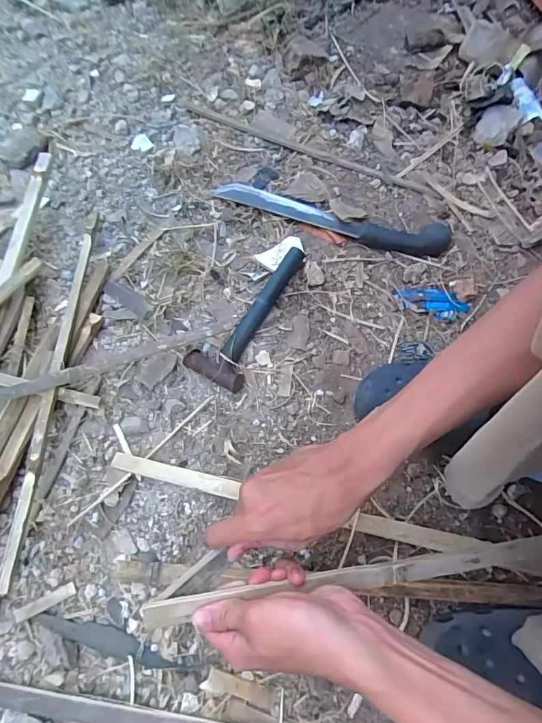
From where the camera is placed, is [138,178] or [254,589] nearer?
[254,589]

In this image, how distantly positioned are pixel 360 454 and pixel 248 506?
108mm

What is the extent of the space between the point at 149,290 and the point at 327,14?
2.647ft

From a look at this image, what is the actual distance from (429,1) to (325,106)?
448 millimetres

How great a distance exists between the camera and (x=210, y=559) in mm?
378

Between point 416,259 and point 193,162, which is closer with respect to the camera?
point 416,259

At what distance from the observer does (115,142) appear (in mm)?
770

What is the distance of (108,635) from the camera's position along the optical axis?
1.458 feet

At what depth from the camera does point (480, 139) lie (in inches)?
30.75

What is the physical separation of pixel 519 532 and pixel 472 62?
0.852 m

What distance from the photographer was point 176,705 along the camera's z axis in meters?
0.421

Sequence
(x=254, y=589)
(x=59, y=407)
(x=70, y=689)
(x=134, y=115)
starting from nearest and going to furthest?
(x=254, y=589), (x=70, y=689), (x=59, y=407), (x=134, y=115)

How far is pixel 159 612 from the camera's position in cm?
34.5

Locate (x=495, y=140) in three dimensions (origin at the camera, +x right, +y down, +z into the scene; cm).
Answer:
(41.4, -40.6, 77.1)

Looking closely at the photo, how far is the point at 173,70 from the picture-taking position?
848 mm

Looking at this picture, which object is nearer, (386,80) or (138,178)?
(138,178)

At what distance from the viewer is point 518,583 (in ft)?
1.535

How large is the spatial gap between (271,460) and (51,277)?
43.5cm

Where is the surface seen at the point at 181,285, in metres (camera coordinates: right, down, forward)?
(-0.136, -0.115, 0.639)

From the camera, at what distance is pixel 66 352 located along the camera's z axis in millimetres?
547

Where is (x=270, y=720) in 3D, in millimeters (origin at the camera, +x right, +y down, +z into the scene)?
(0, 357, 417)

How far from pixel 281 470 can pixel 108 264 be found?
0.447 meters

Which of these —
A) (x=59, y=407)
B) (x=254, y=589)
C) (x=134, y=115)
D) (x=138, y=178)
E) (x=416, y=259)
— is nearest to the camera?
(x=254, y=589)
